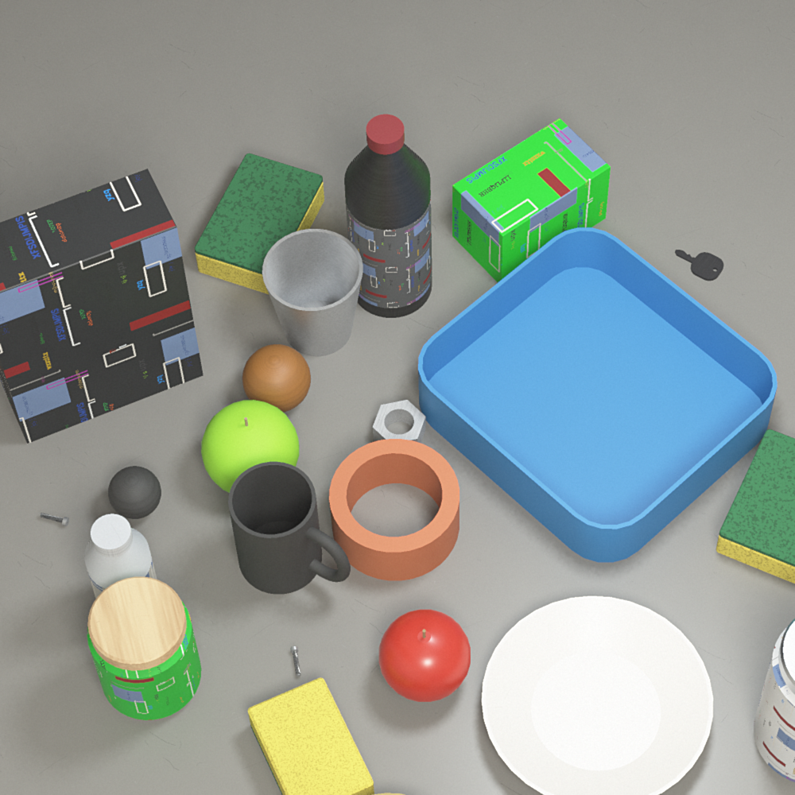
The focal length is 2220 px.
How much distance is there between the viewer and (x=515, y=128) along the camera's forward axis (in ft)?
6.573

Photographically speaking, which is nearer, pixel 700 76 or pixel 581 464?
pixel 581 464

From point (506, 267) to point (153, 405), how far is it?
0.322 m

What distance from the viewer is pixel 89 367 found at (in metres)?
1.788

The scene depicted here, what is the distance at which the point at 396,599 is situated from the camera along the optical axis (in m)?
1.753

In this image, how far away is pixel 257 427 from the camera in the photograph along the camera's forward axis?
1.757 metres

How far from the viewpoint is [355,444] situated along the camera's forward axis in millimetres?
1830

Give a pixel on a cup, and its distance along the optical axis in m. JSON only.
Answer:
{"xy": [314, 283], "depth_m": 1.887}

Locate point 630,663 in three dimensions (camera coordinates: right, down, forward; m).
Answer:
(0.180, 0.206, 1.715)

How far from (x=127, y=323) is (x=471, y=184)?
0.323 metres

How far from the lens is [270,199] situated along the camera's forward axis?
1924mm

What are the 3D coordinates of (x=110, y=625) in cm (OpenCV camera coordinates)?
(-21.2, 16.8, 163.4)

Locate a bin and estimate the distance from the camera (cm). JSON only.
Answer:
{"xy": [595, 393], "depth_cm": 184.8}

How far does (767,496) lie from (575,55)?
505 millimetres

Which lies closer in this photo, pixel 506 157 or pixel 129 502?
pixel 129 502

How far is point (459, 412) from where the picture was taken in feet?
5.837

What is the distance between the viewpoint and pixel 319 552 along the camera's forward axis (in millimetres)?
1752

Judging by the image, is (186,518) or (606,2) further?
(606,2)

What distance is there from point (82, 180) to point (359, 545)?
47.3 centimetres
